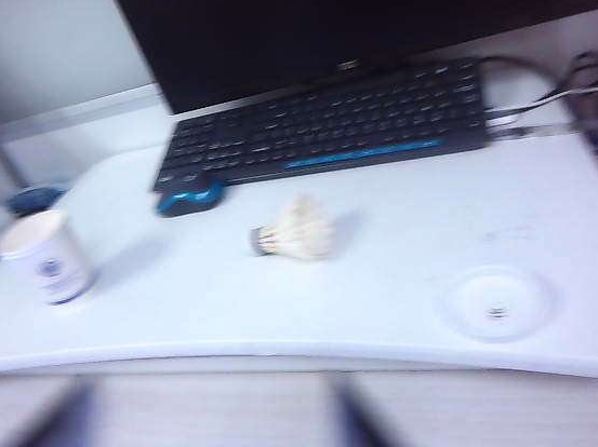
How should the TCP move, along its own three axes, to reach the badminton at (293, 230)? Measured from the fingertips in the gripper frame, the badminton at (293, 230) lies 29 millimetres to the right, 188 millimetres down and 301 millimetres forward.
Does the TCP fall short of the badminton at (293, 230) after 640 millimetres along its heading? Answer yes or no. no
